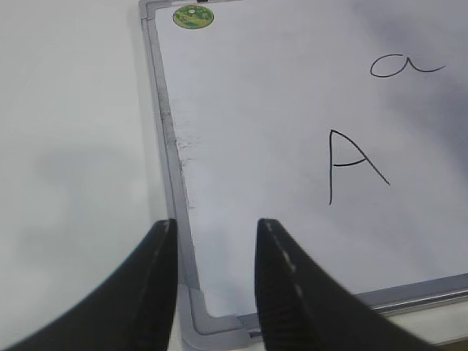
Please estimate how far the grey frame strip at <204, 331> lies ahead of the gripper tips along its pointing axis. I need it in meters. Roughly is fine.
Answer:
0.11 m
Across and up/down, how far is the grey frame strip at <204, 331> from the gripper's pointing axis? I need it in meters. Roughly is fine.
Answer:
left: 0.01 m / down: 0.15 m
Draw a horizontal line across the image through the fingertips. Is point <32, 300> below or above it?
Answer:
below
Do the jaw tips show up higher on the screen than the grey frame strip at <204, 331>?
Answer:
yes
